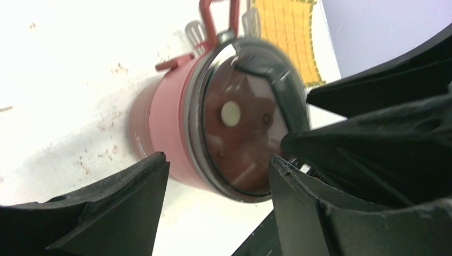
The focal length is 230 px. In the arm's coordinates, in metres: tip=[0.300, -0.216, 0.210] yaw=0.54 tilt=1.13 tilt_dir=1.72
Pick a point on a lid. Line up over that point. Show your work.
Lid: pixel (247, 109)
Where the gripper would land: (200, 156)
Offset right in the picture: about 0.042 m
Offset up in the picture: about 0.039 m
Picture right, in the arm's axes = (cos(yaw), sin(yaw)) = (cos(0.54), sin(0.54)) = (0.858, 0.514)
Picture up, in the arm's axes = (-sin(yaw), cos(yaw)) = (-0.514, 0.858)
Move = offset right * picture right + offset up * picture up = 0.042 * (0.858, 0.514) + 0.039 * (-0.514, 0.858) = (0.016, 0.055) m
Target = tip + move = (0.300, -0.216) + (0.016, 0.055) = (0.316, -0.161) m
Distance to move = sqrt(0.016^2 + 0.055^2) = 0.057 m
Lined up before moving (within 0.02 m)? 0.057 >= 0.02, so no
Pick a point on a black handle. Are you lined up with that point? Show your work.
Black handle: pixel (255, 65)
Where the gripper would land: (200, 156)
Offset right in the picture: about 0.033 m
Offset up in the picture: about 0.069 m
Picture right, in the arm's axes = (cos(yaw), sin(yaw)) = (cos(0.54), sin(0.54)) = (0.858, 0.514)
Picture up, in the arm's axes = (-sin(yaw), cos(yaw)) = (-0.514, 0.858)
Move = offset right * picture right + offset up * picture up = 0.033 * (0.858, 0.514) + 0.069 * (-0.514, 0.858) = (-0.007, 0.076) m
Target = tip + move = (0.300, -0.216) + (-0.007, 0.076) = (0.293, -0.140) m
Distance to move = sqrt((-0.007)^2 + 0.076^2) = 0.076 m
Lined up (within 0.02 m)? 0.076 >= 0.02, so no
